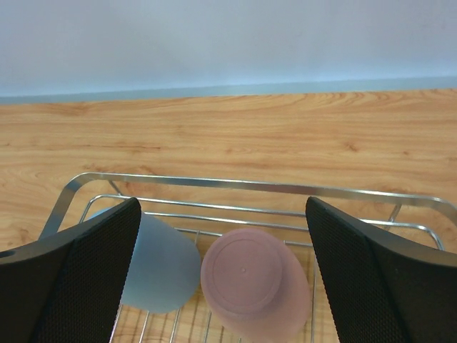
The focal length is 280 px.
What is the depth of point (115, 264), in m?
0.117
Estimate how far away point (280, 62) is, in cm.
38.5
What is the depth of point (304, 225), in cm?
29.3
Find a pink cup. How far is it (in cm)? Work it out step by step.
Pixel: (254, 284)
Edge pixels: (215, 314), (297, 260)
Size in pixels = √((297 − 215)² + (314 − 260)²) = 98 px
True size ≈ 5.7 cm
Distance = focal length × true size / size in pixels = 280 × 5.7 / 98 = 16.3 cm
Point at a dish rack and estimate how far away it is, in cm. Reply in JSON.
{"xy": [189, 324], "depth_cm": 26.9}
